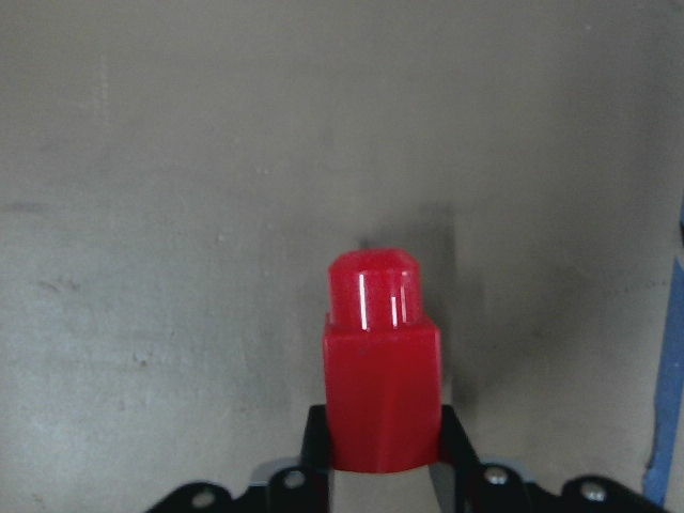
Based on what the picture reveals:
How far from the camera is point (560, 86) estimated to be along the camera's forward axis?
0.158 metres

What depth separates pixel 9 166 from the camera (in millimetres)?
156

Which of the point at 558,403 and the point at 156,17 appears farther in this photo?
the point at 558,403

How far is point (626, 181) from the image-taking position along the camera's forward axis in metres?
0.163

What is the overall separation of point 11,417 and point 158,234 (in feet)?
0.269

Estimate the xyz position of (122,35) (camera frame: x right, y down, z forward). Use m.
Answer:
(-0.068, -0.068, 0.152)

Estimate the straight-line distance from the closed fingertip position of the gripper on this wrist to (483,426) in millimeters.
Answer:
39

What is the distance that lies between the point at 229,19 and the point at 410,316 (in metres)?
0.105

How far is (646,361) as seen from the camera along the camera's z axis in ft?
0.565

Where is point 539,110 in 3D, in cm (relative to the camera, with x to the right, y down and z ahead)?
(6.2, -4.7, 15.9)

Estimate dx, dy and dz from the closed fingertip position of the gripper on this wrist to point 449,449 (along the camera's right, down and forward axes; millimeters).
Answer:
(16, -7, -31)

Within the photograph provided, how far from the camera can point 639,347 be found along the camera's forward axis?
0.172m

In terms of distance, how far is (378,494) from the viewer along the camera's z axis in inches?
6.93

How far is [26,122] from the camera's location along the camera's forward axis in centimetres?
15.5

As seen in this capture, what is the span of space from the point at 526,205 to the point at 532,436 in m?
0.081

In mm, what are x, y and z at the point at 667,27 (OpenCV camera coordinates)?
(103, -73, 157)

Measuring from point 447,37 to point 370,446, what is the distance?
124 mm

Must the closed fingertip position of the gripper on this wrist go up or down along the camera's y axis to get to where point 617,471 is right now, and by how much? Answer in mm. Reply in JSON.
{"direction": "down", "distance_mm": 20}

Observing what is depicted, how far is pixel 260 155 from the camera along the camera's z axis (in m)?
0.159

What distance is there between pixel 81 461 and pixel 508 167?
175 millimetres

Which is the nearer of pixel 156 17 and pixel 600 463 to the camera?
pixel 156 17

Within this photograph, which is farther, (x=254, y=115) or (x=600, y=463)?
(x=600, y=463)

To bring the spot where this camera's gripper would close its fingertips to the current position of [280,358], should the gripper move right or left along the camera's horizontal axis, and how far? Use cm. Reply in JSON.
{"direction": "left", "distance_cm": 3.3}

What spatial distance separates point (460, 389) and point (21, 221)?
15.5cm

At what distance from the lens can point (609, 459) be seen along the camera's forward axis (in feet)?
0.581
